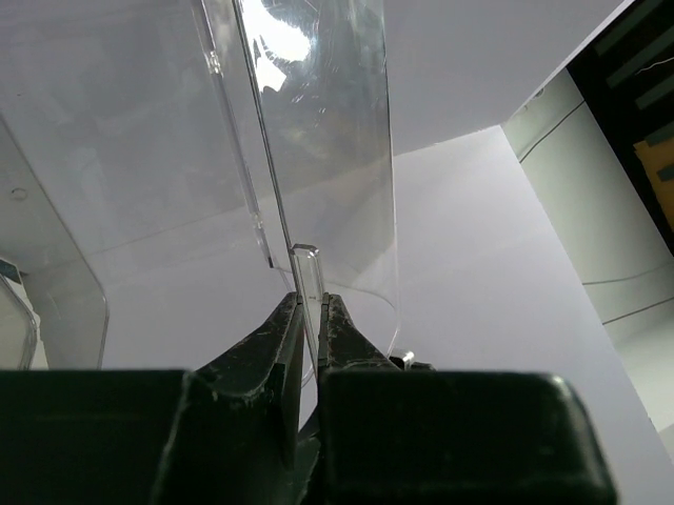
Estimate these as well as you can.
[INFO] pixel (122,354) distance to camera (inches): 26.5
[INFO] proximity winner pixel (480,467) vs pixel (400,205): pixel (480,467)
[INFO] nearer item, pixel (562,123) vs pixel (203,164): pixel (203,164)
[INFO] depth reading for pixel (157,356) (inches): 26.8
